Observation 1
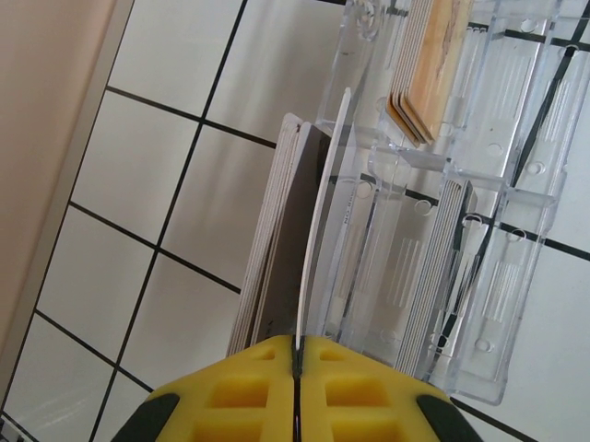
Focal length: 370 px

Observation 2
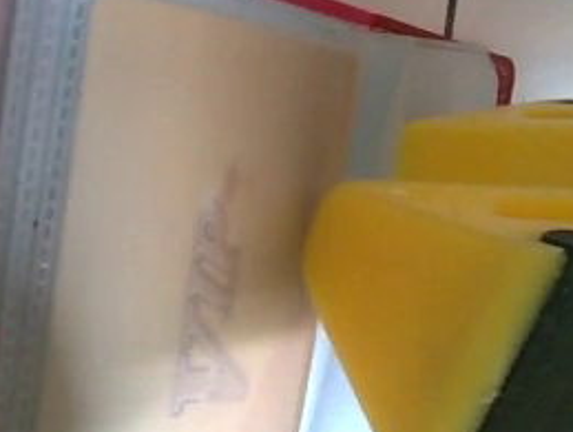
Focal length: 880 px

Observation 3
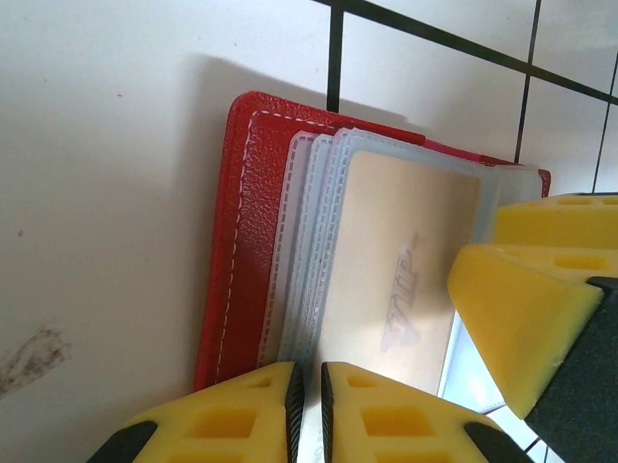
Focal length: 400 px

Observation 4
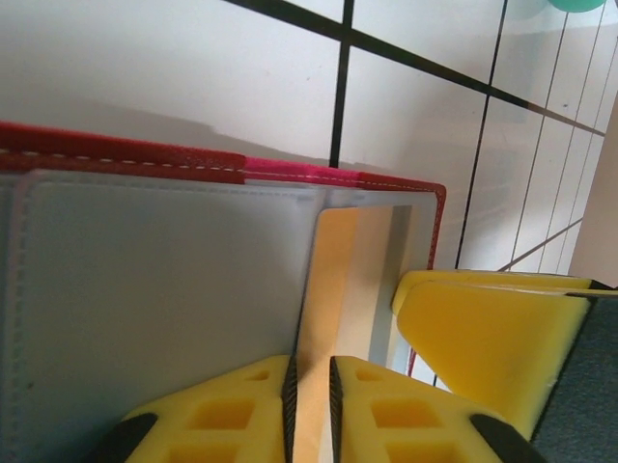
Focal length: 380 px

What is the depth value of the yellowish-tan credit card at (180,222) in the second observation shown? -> I'd estimate 0.107 m.
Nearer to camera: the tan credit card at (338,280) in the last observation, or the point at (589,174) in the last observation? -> The tan credit card at (338,280) in the last observation is nearer the lens.
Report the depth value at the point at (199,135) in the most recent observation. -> Close to 0.071 m.
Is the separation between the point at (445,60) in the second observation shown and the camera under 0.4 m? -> Yes.
